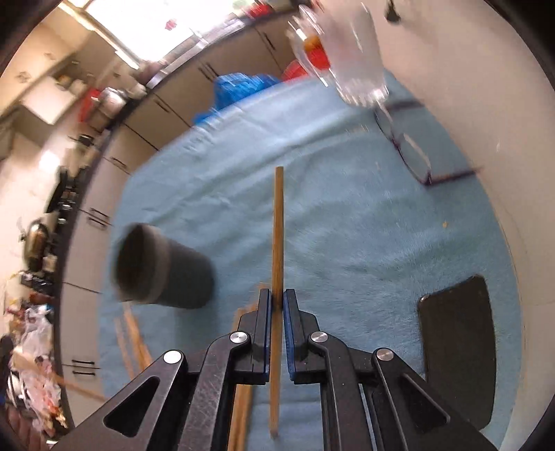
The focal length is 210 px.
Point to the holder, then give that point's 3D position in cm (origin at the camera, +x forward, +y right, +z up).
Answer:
[160, 269], at (17.3, -10.3, -2.7)

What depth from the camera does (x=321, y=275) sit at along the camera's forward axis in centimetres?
19.7

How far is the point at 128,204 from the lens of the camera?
443 millimetres

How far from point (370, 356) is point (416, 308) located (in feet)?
0.379

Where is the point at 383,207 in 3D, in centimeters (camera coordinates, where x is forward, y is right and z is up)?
(19.2, 11.0, 3.2)

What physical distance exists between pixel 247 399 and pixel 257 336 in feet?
0.504

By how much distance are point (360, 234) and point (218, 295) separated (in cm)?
16.9

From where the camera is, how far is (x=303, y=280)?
0.663 feet

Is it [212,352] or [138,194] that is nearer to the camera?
[212,352]

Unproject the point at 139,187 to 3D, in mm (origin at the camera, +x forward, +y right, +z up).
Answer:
(447, -337, 131)

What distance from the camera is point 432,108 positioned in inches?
7.83

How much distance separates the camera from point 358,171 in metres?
0.217

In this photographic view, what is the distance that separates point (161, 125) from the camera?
119.6 cm

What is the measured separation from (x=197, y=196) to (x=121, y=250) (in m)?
0.154

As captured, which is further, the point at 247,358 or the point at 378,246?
the point at 378,246

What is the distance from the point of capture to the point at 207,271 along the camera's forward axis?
0.239 m

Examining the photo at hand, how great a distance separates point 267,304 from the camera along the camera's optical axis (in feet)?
0.352
